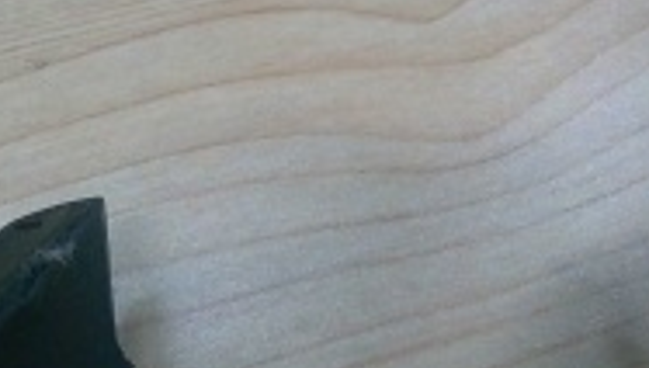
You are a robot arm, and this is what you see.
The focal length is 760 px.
how far away is the point at (157, 189) from the camera in this shot
[centimetres]
=> 11.5cm
From where this photo was taken, how far away is the point at (26, 64), in centimetres?
=> 12.8cm
Can you measure the point at (157, 189) to the point at (50, 26), in centimetres?
=> 3.9cm
